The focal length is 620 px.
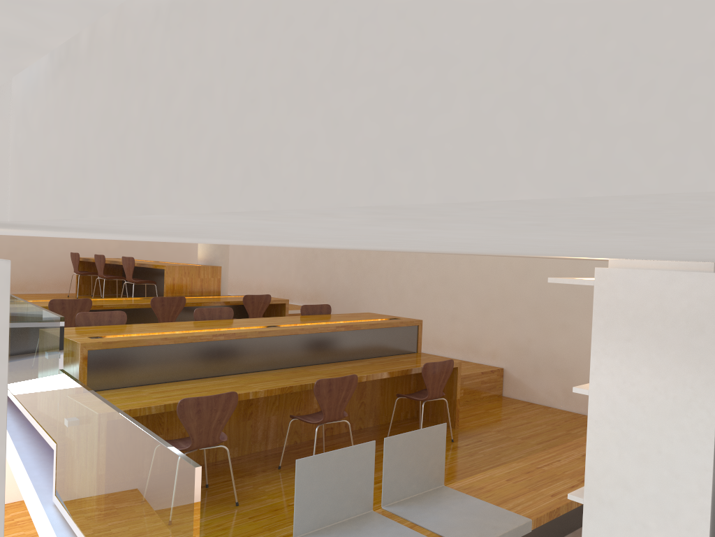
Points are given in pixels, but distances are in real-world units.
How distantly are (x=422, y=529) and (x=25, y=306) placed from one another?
340 centimetres

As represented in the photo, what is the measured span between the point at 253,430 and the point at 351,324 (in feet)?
4.18

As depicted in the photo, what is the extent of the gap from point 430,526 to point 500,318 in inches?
176

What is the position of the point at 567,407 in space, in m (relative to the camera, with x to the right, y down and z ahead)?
(2.16, 1.43, 6.38)

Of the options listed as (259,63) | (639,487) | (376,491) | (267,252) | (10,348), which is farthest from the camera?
(267,252)

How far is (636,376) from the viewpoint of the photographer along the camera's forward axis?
1.75 m

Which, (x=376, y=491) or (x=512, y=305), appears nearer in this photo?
(x=376, y=491)

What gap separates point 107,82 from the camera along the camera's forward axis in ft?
0.98

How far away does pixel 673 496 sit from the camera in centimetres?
167

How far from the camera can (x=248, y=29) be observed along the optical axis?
208 millimetres

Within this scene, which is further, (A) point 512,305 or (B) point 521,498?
(A) point 512,305

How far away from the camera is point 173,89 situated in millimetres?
249

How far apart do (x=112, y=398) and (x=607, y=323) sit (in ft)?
9.84

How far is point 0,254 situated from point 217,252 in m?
3.75

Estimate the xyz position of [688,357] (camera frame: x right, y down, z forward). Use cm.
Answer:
(88, 24, 165)

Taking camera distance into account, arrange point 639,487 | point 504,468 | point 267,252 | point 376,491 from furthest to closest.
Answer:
point 267,252
point 376,491
point 504,468
point 639,487

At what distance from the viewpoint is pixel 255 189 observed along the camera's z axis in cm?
20

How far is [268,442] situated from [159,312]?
2.29 metres

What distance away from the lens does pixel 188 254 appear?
38.4 feet

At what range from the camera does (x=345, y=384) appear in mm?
4249

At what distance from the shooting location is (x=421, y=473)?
10.2 feet

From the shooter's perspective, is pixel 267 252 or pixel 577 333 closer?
pixel 577 333

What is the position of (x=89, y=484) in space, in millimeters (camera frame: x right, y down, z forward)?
(-1377, 1111, 3184)
